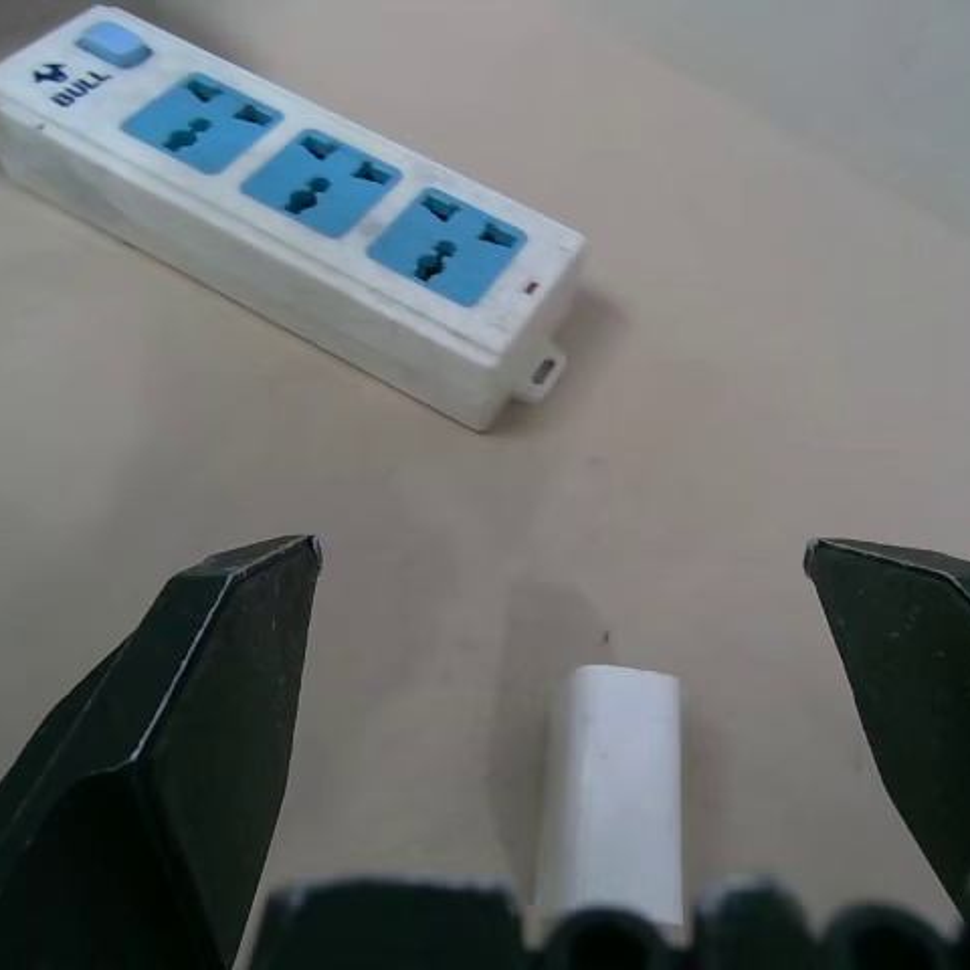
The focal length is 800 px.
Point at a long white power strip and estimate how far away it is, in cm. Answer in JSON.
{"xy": [352, 241], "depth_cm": 21.2}
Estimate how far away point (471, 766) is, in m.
0.185
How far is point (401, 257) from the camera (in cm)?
21.2
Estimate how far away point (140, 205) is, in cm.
21.8
